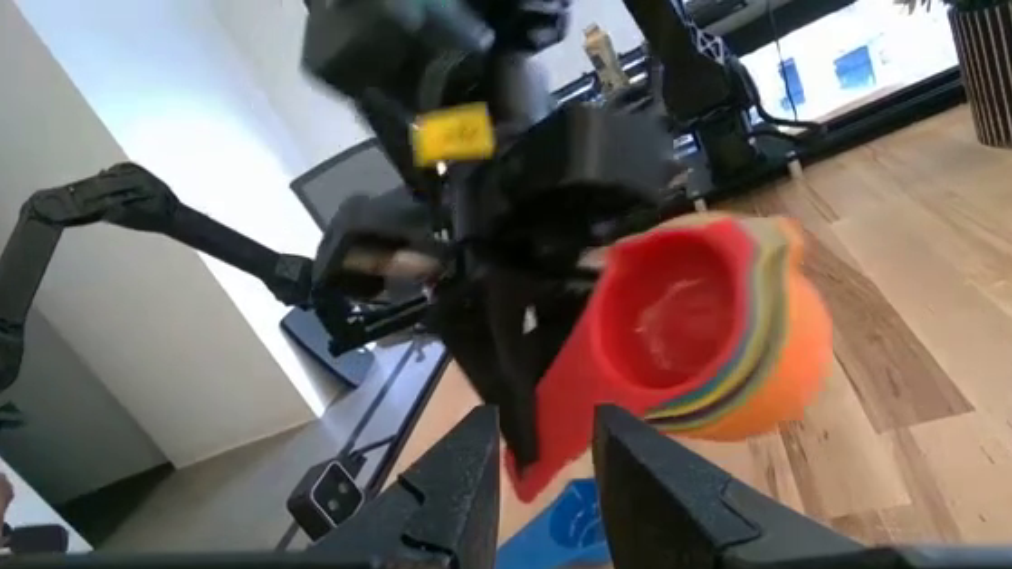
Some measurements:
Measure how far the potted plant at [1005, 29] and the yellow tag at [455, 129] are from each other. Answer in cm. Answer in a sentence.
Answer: The potted plant at [1005, 29] and the yellow tag at [455, 129] sit about 45.6 cm from each other.
